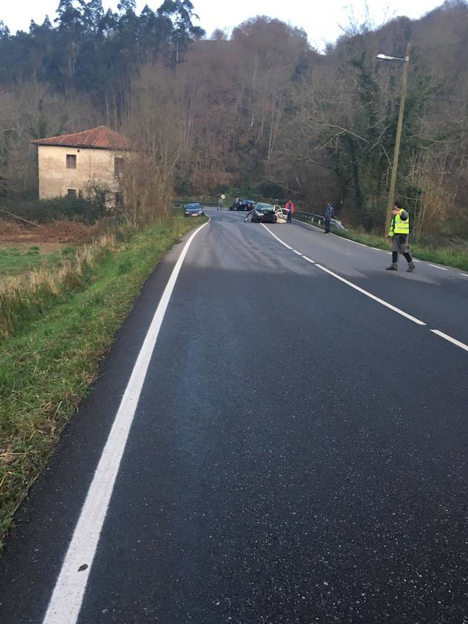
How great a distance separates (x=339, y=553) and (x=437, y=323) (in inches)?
246

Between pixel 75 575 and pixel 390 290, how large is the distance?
32.5 ft

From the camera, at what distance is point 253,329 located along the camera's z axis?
7.64 m

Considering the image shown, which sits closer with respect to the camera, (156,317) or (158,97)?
(156,317)

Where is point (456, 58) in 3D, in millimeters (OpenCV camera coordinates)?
(25526, -29063, 60604)

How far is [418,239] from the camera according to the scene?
26.5 m

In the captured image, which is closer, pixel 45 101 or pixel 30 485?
pixel 30 485

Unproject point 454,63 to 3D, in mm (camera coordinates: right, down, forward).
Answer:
(24321, -27304, 58129)

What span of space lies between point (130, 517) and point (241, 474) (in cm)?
83

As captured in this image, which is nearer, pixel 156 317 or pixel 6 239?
pixel 156 317

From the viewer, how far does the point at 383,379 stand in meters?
5.63

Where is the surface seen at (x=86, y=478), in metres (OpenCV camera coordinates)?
(-0.99, 1.11, 3.53)

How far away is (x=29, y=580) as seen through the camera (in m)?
2.61

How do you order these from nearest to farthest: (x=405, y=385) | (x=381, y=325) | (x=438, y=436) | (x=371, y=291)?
(x=438, y=436)
(x=405, y=385)
(x=381, y=325)
(x=371, y=291)

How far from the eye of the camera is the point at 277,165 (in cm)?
6820

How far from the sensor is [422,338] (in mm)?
7390

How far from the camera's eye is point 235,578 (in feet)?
8.66

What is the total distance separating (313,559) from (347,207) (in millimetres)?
39762

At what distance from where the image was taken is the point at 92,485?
345 centimetres

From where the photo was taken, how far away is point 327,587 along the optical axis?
2.59 metres

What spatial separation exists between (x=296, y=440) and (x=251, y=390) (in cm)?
117

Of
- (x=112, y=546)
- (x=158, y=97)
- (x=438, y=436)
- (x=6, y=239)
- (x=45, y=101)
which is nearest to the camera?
(x=112, y=546)

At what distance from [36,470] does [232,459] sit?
1.35 metres
